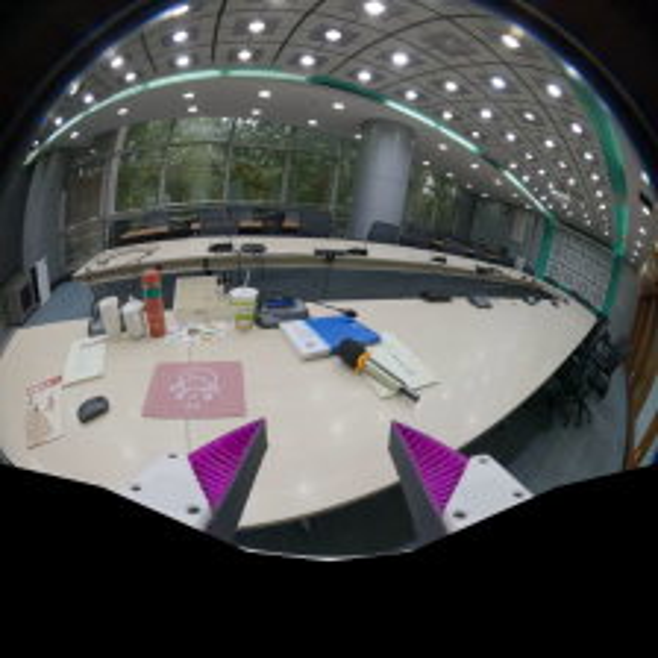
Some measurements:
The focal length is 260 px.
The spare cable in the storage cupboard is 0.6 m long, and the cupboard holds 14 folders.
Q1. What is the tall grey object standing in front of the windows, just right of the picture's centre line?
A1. It is a round pillar.

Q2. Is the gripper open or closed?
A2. The gripper is open.

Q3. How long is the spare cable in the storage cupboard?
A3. The spare cable is 0.6 m long.

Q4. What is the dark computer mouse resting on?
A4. The table

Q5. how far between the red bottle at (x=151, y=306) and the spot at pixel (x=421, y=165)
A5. Roughly 7.97 metres in a straight line.

